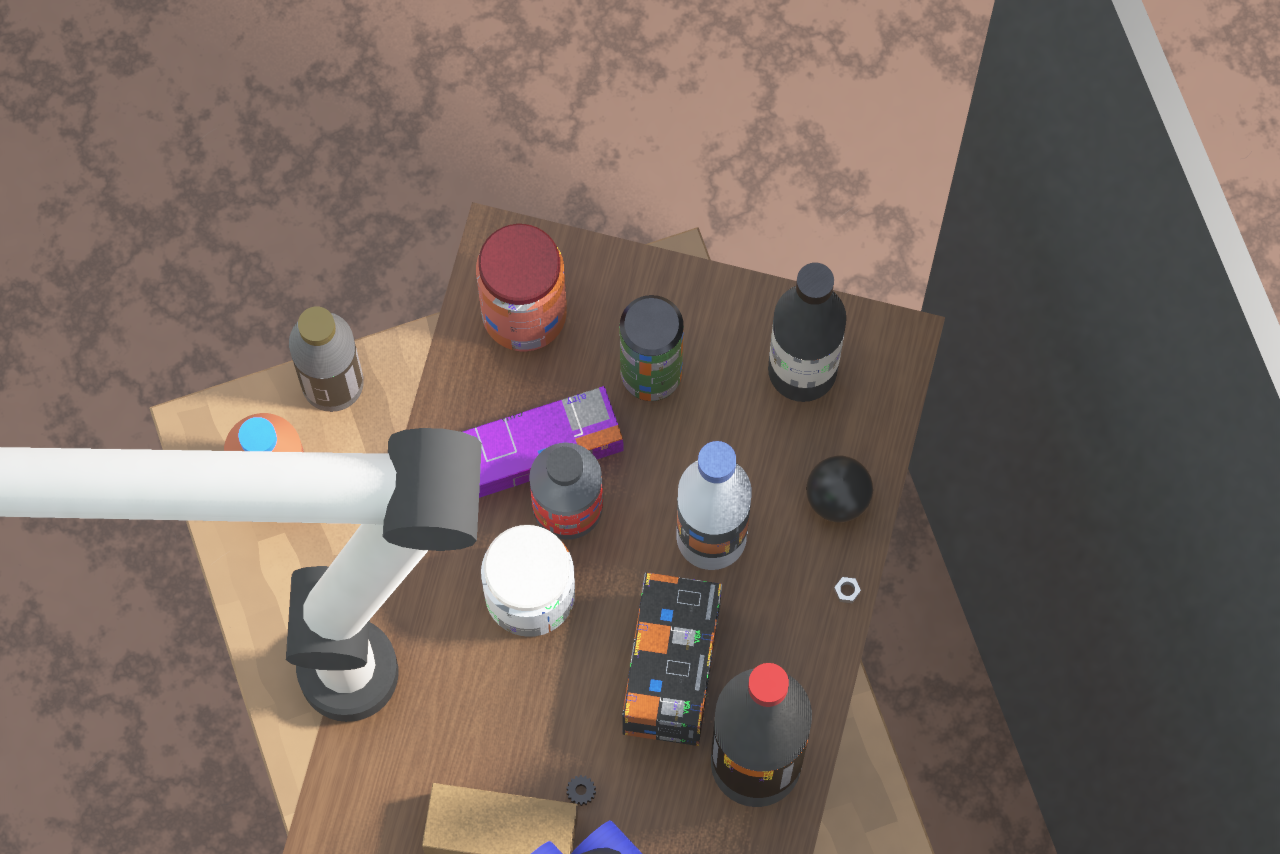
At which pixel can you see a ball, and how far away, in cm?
(839,489), 291.9 cm

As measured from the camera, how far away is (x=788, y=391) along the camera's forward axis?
298.2cm

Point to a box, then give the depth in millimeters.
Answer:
(671,659), 2854 millimeters

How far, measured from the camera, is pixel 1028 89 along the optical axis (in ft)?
9.182

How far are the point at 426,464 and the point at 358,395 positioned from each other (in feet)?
2.159

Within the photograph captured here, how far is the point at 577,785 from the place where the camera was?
2894 mm

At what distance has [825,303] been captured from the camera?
2.807 meters

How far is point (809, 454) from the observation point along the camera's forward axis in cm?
298.6

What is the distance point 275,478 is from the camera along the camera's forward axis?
237.1 centimetres

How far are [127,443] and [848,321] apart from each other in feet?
3.954

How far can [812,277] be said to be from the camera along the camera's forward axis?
2788 millimetres

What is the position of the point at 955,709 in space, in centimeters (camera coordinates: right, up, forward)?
(34.9, -31.3, 385.8)

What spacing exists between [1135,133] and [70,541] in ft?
5.726

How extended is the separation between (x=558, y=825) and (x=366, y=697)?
194mm

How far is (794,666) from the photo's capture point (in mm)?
2932

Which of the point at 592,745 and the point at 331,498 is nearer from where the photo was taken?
the point at 331,498

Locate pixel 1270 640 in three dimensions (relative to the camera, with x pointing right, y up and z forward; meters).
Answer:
(0.474, -0.161, 2.621)

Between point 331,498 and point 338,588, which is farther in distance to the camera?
point 338,588

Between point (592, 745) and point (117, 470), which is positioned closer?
point (117, 470)
